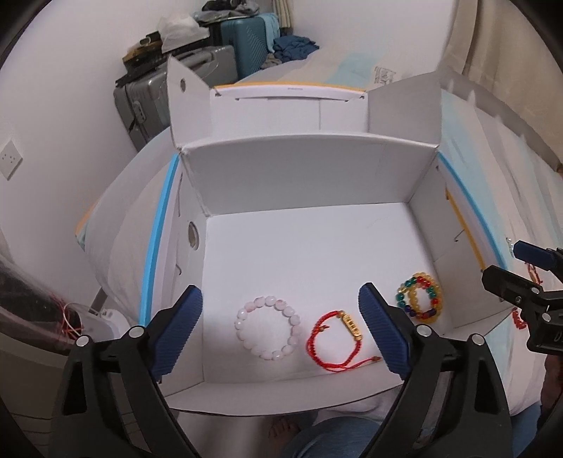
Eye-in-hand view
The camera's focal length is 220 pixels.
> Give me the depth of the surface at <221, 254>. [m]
0.272 meters.
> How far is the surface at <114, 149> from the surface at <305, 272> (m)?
0.832 meters.
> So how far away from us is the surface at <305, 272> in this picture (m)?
0.260 meters.
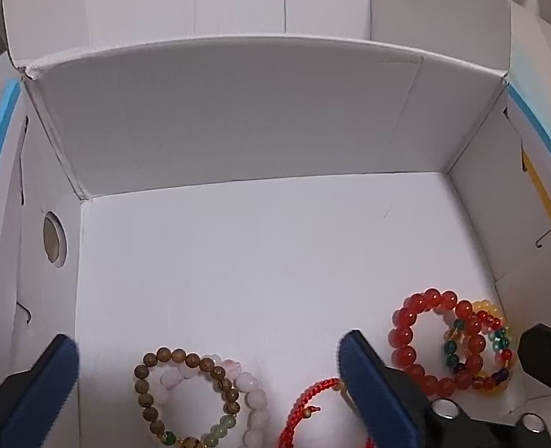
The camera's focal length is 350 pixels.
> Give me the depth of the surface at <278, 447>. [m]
0.176 meters.
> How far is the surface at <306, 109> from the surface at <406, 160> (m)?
0.118 meters.
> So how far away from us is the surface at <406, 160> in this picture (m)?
0.290 meters.
